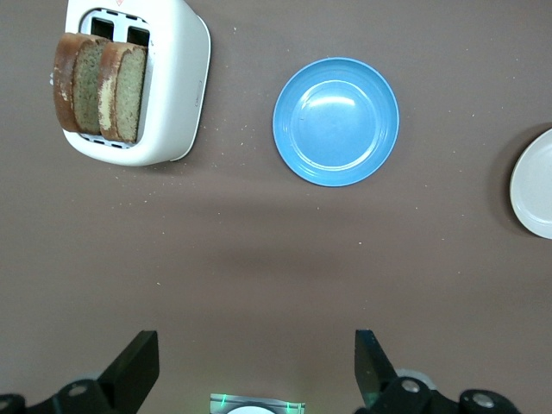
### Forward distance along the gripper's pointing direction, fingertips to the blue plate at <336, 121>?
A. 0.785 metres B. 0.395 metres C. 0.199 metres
B.

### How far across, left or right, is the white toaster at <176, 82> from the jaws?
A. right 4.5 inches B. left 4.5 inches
B.

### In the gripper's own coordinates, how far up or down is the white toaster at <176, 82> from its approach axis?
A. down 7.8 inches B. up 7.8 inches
B.

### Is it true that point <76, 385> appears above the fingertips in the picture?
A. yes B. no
B.

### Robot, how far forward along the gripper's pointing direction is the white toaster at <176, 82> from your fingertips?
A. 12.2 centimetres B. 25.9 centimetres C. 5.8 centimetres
B.

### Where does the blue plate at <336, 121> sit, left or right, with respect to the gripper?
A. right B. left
A.

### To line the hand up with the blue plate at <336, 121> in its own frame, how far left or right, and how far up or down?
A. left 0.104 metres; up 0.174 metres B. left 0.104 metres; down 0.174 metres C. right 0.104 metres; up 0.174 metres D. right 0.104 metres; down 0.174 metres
C.

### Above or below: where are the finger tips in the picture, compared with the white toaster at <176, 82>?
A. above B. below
B.

